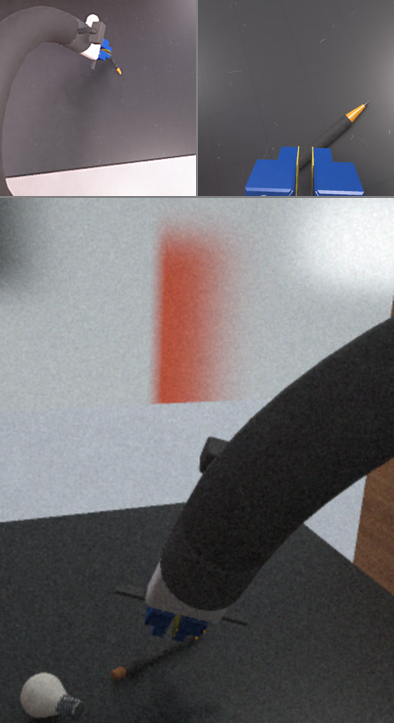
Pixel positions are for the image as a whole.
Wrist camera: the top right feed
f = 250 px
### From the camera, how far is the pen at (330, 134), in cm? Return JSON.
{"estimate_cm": 19.6}

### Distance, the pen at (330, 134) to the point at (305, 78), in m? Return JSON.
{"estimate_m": 0.059}

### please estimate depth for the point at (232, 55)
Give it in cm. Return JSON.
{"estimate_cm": 26.0}

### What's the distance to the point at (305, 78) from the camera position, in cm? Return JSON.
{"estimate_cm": 22.8}

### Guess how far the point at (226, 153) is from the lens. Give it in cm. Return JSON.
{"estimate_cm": 22.7}

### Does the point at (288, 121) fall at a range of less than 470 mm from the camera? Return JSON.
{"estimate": true}

